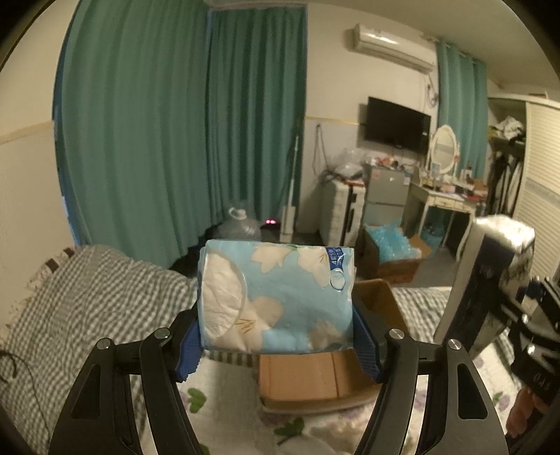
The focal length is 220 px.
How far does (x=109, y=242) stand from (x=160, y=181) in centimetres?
54.9

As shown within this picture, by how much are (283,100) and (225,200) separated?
1138 millimetres

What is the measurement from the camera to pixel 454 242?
1.850 meters

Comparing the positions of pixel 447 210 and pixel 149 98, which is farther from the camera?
pixel 447 210

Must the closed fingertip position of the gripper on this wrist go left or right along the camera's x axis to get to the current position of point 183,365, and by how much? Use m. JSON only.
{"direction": "left", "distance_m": 0.035}

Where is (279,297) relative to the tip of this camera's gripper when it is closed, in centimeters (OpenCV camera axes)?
(0.1, -0.9, -4.3)

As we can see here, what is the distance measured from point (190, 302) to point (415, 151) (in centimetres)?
223.0

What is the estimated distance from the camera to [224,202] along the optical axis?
2.146 m

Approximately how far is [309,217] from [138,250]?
158.7 cm

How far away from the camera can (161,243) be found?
4.262 feet

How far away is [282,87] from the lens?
1642mm

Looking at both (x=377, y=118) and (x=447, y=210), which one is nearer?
(x=377, y=118)

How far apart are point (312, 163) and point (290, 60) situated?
104.8 cm

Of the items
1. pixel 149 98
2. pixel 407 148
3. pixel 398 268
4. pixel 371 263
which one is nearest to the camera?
pixel 149 98

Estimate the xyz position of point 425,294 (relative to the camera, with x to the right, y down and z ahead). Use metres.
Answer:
(0.400, 0.162, 0.470)

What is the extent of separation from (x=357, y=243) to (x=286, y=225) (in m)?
0.677

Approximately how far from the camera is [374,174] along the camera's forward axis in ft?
5.044

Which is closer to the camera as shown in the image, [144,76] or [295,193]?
[144,76]

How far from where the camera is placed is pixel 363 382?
28.2 cm

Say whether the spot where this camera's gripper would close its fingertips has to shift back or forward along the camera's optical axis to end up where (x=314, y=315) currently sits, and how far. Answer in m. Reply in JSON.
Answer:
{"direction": "back", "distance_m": 0.045}

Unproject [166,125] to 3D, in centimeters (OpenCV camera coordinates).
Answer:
(-72.7, -71.8, 114.1)

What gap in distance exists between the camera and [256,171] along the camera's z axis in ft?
6.665

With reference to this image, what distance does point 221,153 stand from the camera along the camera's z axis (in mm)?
1916

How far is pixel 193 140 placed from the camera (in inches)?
61.83

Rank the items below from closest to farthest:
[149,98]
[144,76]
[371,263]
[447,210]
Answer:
[144,76]
[149,98]
[371,263]
[447,210]

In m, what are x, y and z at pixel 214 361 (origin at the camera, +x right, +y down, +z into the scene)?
(-0.109, 0.217, 0.316)

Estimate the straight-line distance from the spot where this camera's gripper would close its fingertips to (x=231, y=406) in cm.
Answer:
26.7
